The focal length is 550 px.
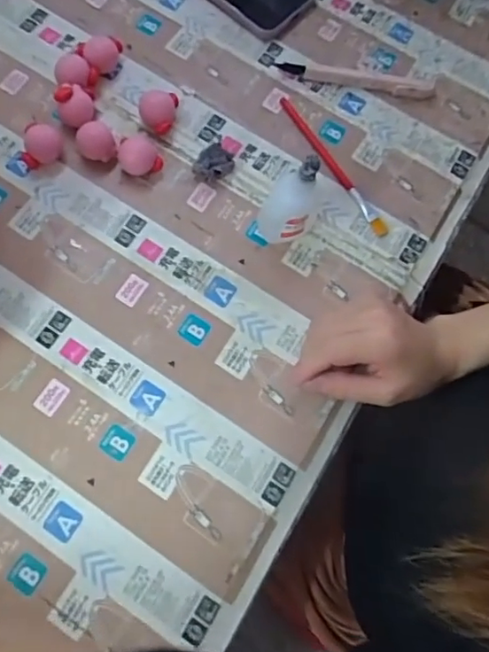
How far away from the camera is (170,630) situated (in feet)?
1.170

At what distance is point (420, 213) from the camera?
18.31 inches

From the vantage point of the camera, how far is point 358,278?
1.448ft

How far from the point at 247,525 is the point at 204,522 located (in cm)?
2.9

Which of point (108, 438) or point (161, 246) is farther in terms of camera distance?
point (161, 246)

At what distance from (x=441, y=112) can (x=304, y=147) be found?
13.5 centimetres

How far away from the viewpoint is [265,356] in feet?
1.350

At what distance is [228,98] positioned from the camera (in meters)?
0.467

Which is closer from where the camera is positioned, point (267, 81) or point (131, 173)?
point (131, 173)

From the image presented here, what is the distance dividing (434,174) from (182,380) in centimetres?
27.5

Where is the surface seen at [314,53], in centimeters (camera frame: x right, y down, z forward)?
(6.3, -24.7, 49.2)

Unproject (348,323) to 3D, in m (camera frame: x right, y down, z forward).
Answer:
(0.068, -0.003, 0.378)

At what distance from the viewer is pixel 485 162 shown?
49.5 cm

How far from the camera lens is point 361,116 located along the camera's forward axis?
482 mm

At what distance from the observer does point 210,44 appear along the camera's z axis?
0.474 m

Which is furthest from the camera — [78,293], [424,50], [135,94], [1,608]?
[424,50]

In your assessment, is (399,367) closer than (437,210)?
Yes

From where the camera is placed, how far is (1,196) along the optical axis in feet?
1.349

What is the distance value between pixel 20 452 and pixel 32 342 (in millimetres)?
75

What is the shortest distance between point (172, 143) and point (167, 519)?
0.288m

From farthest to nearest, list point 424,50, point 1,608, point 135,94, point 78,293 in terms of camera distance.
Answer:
point 424,50
point 135,94
point 78,293
point 1,608

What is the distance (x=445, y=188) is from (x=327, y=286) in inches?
5.47

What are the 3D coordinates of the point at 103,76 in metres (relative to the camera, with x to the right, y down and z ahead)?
(-0.120, -0.213, 0.448)
